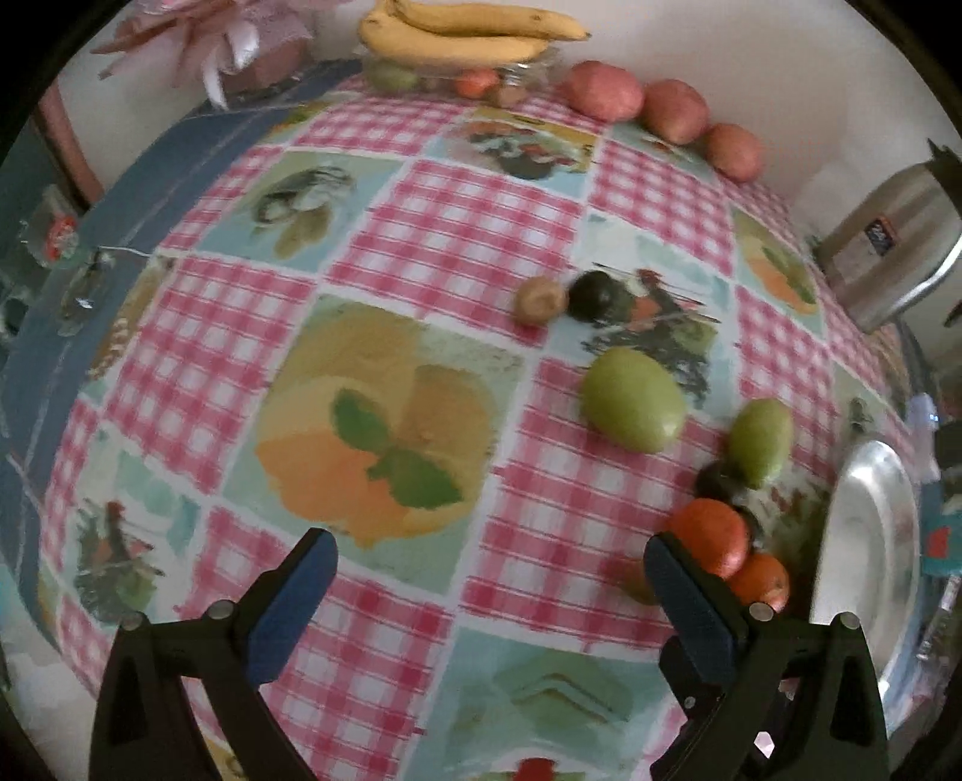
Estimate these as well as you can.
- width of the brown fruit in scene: 0.027 m
